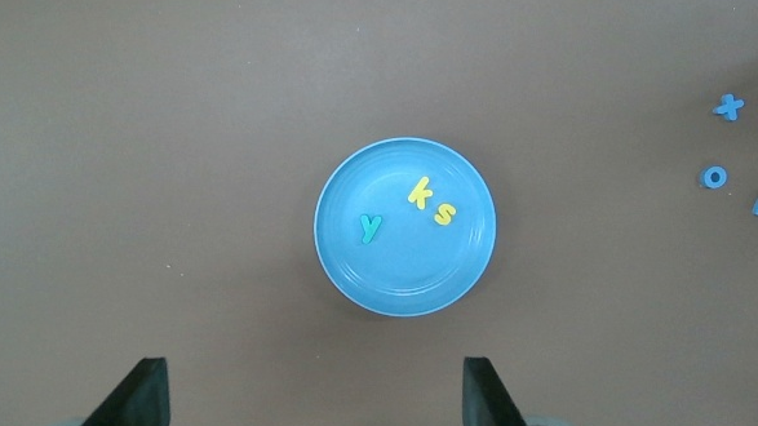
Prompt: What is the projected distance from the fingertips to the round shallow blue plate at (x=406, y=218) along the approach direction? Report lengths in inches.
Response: Around 15.5 inches to go.

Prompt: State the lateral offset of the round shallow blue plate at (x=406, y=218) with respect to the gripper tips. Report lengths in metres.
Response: Around 0.073 metres right.

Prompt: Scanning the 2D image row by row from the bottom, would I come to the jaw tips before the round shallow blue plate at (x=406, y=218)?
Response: Yes.

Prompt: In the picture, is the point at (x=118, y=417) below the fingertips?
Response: Yes.

